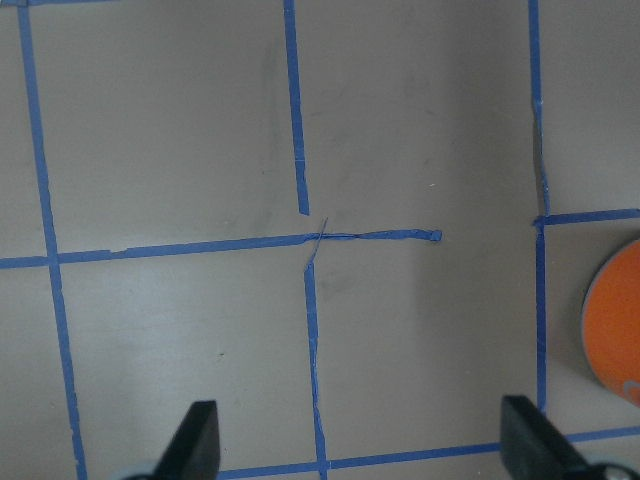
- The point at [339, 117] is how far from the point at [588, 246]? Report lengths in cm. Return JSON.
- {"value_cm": 29.1}
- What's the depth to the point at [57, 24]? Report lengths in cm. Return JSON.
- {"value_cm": 41.9}
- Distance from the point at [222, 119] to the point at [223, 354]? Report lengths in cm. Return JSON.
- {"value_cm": 23.3}
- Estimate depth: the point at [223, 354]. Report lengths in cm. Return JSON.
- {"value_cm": 46.7}
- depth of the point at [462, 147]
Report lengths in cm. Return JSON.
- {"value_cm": 45.9}
